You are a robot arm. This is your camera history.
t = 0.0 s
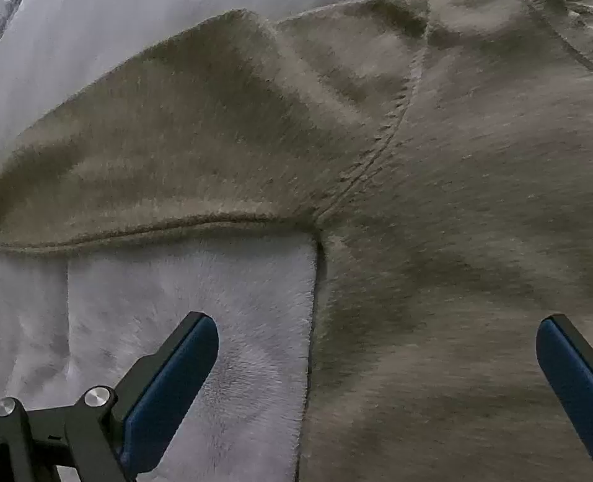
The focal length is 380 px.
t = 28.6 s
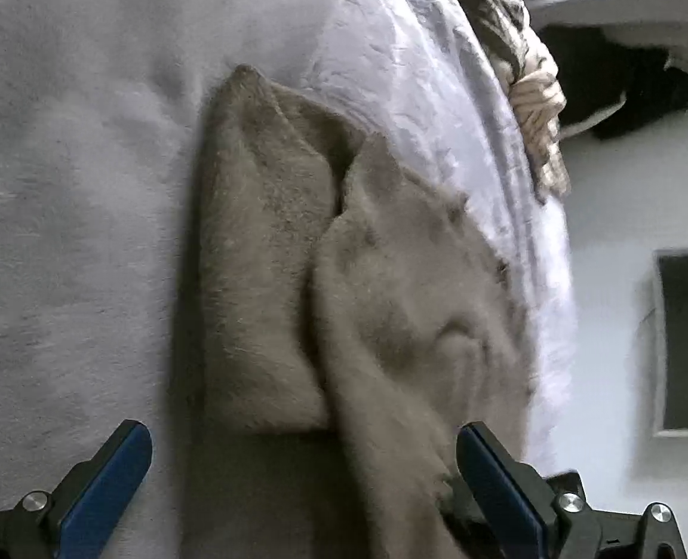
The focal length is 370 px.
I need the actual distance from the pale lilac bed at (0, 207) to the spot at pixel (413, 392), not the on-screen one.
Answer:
~21.8 centimeters
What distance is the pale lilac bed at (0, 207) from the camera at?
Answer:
~6.4 centimeters
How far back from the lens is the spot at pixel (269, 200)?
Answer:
~15.1 centimeters
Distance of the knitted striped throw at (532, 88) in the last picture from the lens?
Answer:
~45.9 centimeters
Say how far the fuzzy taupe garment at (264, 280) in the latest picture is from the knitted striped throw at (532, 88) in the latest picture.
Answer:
~54.6 centimeters
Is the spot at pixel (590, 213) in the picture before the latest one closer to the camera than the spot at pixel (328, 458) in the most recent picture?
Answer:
no
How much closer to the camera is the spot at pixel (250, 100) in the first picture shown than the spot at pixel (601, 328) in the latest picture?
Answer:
95.7 centimeters
